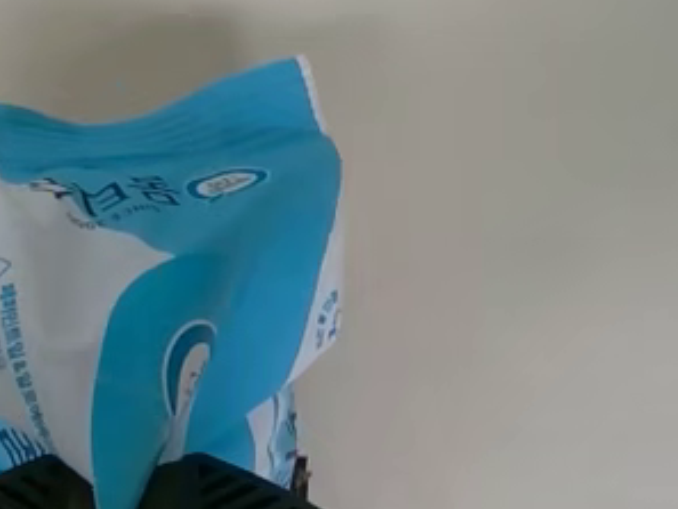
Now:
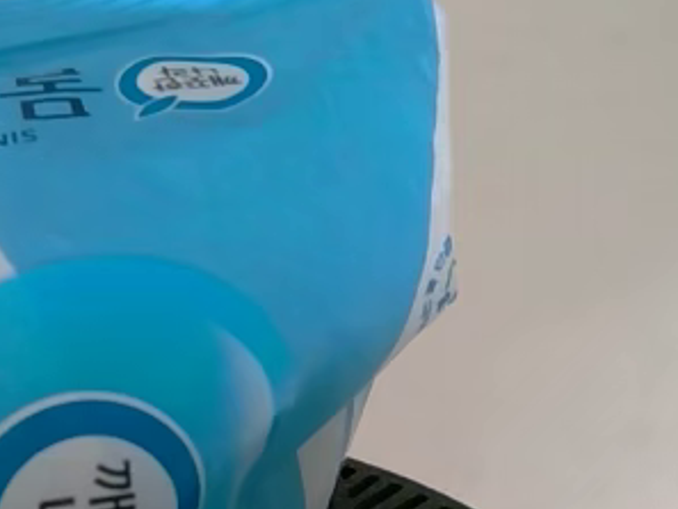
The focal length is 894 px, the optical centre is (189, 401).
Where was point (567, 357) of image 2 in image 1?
[455, 244]
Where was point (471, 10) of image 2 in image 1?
out of view
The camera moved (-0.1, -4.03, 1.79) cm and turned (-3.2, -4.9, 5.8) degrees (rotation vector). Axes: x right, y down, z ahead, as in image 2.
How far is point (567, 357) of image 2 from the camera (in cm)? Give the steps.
Same point in image 1: (455, 244)
Lens distortion: small
With the camera's turn undone = (455, 244) rotated by (3.2, 4.9, -5.8) degrees = (524, 155)
Shift in y = 155 - 357 = -202 px
Pixels from centre = 155 - 401 = -246 px
Depth = (focal length * move down - pixels from centre * move ahead) / shift = (894 * (-4.03) - (-246) * 1.79) / (-202) = (-3602.82 - (-440.34)) / (-202) = -3162.48 / (-202) = 15.7 cm
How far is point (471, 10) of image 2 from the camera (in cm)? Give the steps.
Same point in image 1: out of view, so can't triangulate
Depth by eye ~ 14.5 cm
